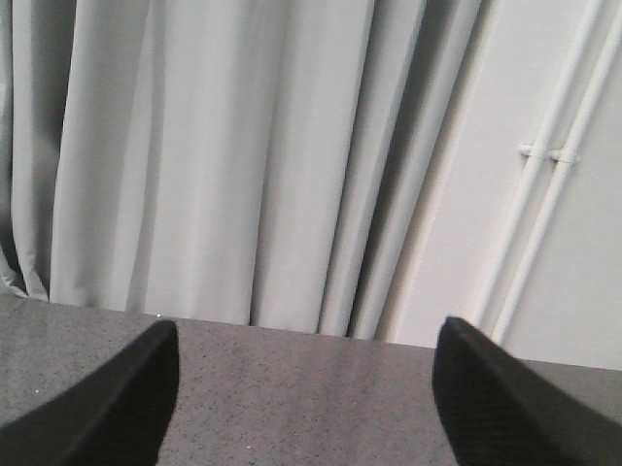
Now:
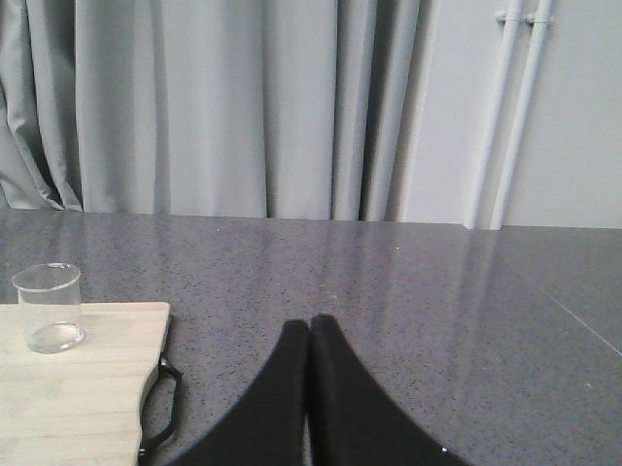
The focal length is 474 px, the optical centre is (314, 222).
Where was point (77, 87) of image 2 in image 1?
[58, 175]
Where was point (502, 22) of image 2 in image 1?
[526, 157]
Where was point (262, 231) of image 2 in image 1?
[239, 344]
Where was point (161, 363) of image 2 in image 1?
out of view
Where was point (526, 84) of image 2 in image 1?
[542, 222]
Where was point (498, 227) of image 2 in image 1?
hidden
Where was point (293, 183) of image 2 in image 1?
[281, 290]
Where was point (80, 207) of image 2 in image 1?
[45, 296]
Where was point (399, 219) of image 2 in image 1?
[391, 339]
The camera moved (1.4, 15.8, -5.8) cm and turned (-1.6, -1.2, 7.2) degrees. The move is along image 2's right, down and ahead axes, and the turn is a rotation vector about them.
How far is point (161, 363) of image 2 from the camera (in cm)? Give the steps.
Same point in image 1: out of view, so can't triangulate
Depth ≈ 40.3 cm
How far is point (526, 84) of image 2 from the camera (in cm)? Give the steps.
Same point in image 1: (542, 222)
Lens distortion: small
With the camera's turn undone = (542, 222) rotated by (1.6, 1.2, -7.2) degrees = (552, 179)
Shift in y = 179 - 84 = 95 px
Pixels from centre = 179 - 222 = -43 px
Depth = (focal length * move down - pixels from centre * move ahead) / shift = (474 * 15.8 - (-43) * (-5.8)) / 95 = (7489.2 - 249.4) / 95 = 7239.8 / 95 = 76.2 cm
